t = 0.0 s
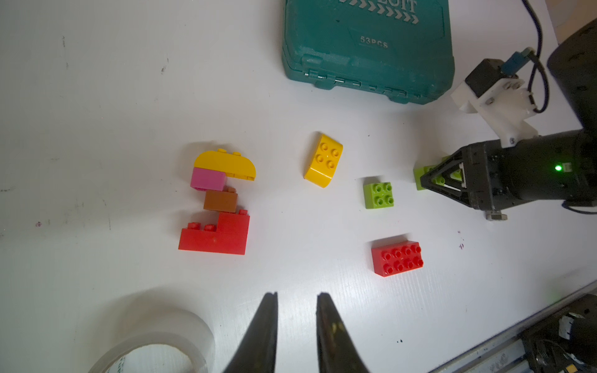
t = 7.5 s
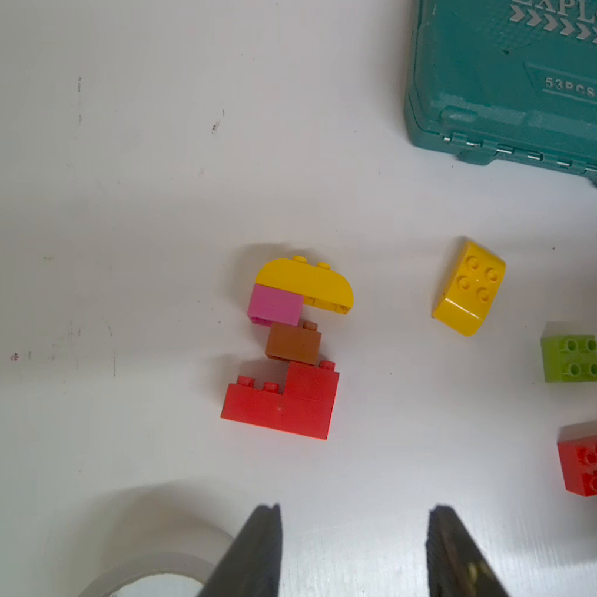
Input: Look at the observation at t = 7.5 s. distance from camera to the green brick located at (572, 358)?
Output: 28.3 cm
